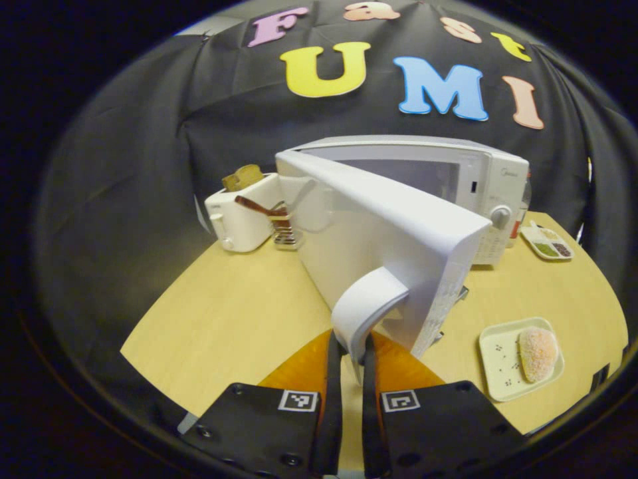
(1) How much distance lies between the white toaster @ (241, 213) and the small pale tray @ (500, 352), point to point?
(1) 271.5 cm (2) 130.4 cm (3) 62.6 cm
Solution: 3
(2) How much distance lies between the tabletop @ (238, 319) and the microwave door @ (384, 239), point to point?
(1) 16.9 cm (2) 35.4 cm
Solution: 2
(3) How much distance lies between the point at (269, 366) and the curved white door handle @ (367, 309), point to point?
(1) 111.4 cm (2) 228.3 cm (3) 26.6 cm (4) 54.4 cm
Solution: 3
